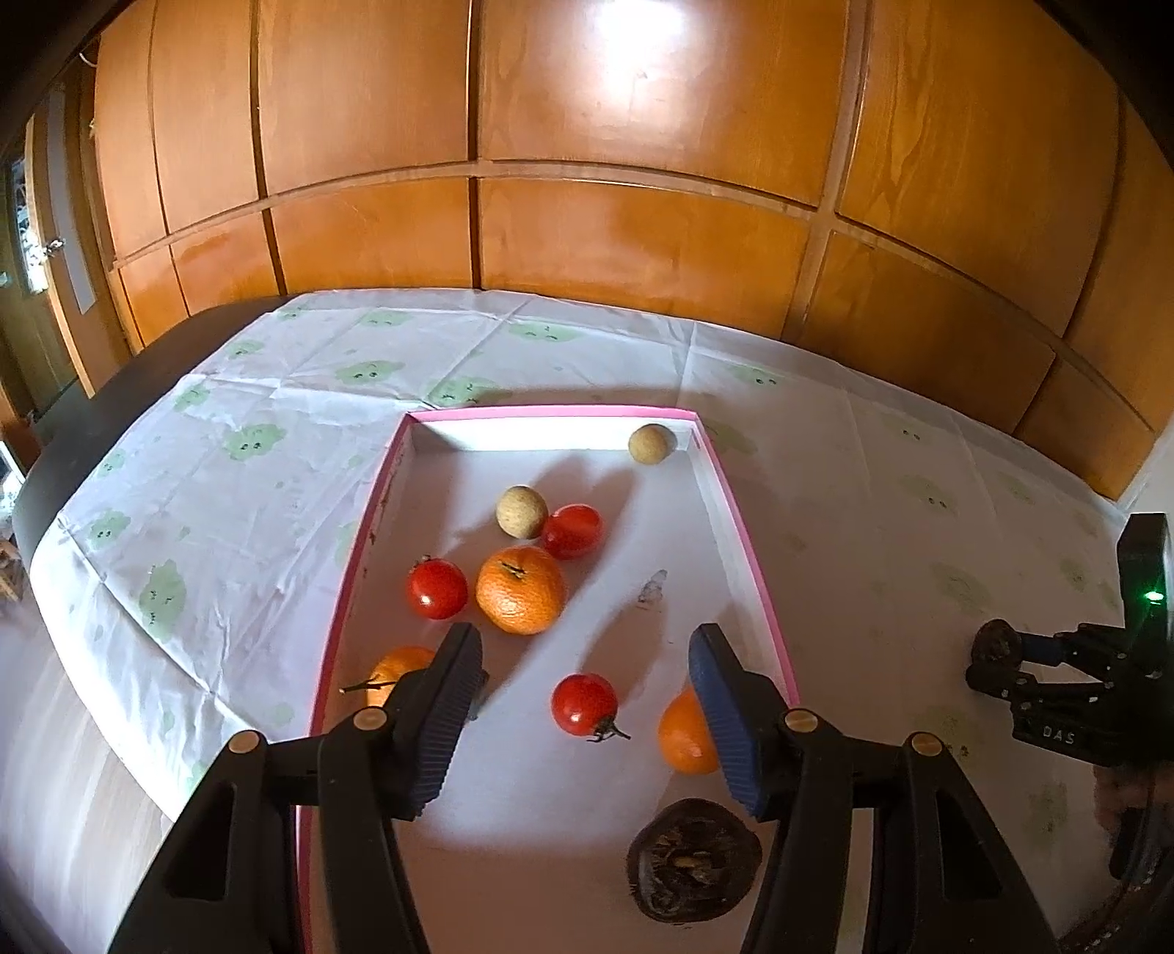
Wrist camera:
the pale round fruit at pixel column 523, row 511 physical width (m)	0.025
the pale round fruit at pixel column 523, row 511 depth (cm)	22.2
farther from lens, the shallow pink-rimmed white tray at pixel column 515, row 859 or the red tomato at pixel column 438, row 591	red tomato
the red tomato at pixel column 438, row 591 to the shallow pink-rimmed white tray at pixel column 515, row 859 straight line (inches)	4.7
